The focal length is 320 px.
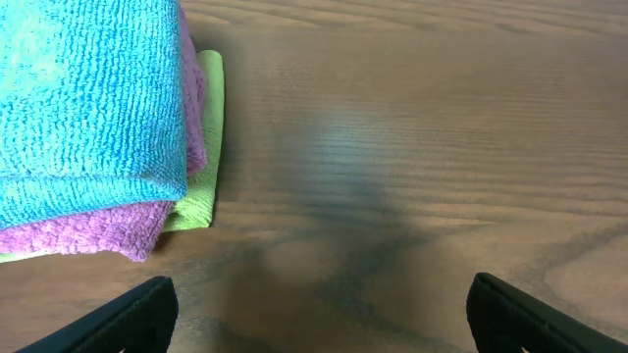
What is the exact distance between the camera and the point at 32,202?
0.369 ft

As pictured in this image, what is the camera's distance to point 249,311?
162 millimetres

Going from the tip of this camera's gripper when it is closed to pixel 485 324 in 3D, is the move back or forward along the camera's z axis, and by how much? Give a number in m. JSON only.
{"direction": "back", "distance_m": 0.020}

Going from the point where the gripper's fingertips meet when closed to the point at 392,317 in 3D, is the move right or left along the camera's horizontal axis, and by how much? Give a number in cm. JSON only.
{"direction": "right", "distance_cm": 4.1}

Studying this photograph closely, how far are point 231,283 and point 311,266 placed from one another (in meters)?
0.044

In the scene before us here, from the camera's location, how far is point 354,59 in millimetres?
255

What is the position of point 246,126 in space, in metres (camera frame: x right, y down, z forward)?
(-0.047, -0.035, 0.217)

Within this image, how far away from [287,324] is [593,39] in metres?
0.358

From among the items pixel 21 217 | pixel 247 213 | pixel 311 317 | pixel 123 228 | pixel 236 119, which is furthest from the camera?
pixel 236 119

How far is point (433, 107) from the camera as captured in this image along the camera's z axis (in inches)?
9.31

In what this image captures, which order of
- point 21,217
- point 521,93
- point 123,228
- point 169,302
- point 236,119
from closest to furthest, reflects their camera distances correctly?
1. point 169,302
2. point 21,217
3. point 123,228
4. point 236,119
5. point 521,93

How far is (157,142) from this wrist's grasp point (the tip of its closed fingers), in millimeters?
74

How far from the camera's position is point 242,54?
0.249m

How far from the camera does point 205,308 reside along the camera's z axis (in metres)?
0.162

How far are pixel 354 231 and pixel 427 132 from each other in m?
0.093

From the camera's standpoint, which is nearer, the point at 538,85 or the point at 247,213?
the point at 247,213

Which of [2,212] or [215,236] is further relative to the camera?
[215,236]

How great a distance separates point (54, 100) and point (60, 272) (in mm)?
107

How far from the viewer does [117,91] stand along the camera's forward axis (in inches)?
4.42

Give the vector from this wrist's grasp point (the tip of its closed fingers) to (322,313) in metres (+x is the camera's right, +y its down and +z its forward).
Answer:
(0.004, 0.037, 0.069)

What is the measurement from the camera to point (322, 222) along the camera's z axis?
188 millimetres

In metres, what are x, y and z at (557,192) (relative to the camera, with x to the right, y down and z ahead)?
(0.160, 0.010, 0.209)

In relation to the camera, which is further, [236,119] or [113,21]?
[236,119]

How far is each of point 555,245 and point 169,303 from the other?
0.212m

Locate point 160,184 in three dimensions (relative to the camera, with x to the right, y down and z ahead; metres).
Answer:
(-0.057, 0.003, 0.115)

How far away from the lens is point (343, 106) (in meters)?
0.231

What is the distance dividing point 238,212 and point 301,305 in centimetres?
6.4
